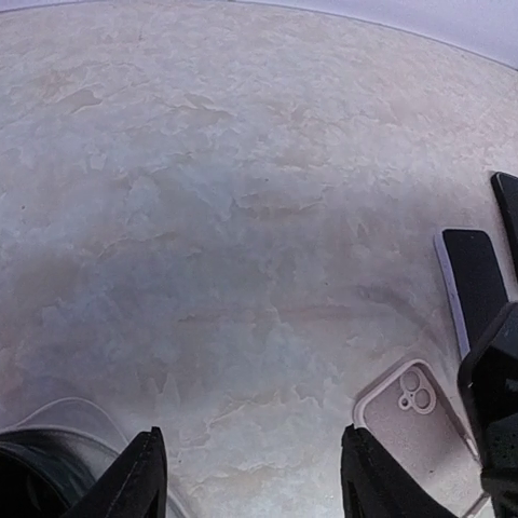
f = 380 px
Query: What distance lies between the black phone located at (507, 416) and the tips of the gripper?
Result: 15.4 centimetres in a straight line.
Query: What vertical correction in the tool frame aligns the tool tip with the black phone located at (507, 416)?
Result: Move the gripper 5.7 centimetres down.
